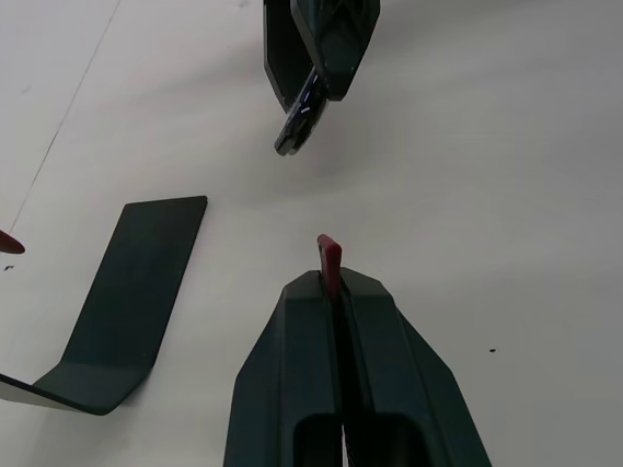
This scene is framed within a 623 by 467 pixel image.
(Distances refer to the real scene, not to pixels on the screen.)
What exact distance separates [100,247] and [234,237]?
0.09 meters

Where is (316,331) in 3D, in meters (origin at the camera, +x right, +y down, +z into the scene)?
(0.001, 0.016, 0.068)

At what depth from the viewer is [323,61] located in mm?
134

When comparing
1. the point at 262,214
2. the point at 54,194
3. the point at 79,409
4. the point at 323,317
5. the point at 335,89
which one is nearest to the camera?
the point at 323,317

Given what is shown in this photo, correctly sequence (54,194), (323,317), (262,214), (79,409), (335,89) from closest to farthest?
1. (323,317)
2. (335,89)
3. (79,409)
4. (262,214)
5. (54,194)

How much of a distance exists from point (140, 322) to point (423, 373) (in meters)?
0.17

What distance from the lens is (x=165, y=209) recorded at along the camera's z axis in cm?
24.5

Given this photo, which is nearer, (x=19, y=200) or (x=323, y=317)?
(x=323, y=317)

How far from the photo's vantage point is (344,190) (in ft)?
0.68

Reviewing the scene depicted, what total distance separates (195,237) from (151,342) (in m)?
0.06

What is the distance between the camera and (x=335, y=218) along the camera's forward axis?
20.0 centimetres

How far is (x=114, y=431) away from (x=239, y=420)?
0.15 metres

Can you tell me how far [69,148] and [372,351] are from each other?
0.34 meters

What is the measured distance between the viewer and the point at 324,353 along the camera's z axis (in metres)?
0.07

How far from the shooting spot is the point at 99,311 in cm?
21.8

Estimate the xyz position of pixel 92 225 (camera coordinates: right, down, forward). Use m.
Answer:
(-0.139, -0.005, 0.266)

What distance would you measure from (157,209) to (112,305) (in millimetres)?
61

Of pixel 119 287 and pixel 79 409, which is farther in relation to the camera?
pixel 119 287

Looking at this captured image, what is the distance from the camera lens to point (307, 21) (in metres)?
0.13

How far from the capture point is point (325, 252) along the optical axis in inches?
3.26

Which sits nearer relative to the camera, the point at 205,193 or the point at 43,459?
the point at 43,459

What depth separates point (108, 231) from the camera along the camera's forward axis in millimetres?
257

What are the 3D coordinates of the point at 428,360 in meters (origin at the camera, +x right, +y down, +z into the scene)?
(0.018, 0.020, 0.068)
